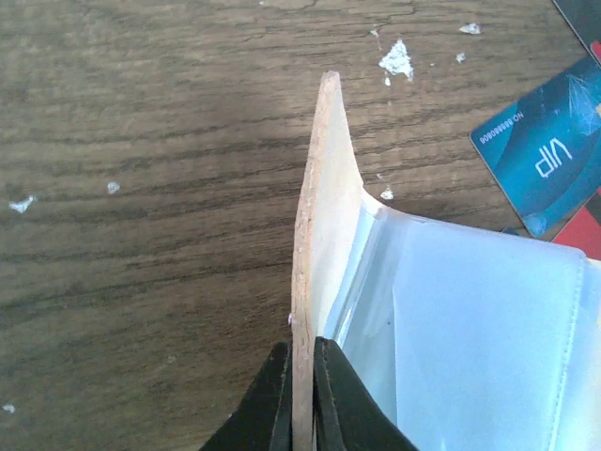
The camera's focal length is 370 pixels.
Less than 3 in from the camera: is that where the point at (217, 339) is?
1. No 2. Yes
1
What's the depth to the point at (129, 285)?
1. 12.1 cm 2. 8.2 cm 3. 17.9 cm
1
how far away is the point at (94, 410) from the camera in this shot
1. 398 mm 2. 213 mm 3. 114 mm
3
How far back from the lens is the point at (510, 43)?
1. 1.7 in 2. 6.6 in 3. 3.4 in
2
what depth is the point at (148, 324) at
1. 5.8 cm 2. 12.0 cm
2
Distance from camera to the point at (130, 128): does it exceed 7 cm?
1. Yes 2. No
1
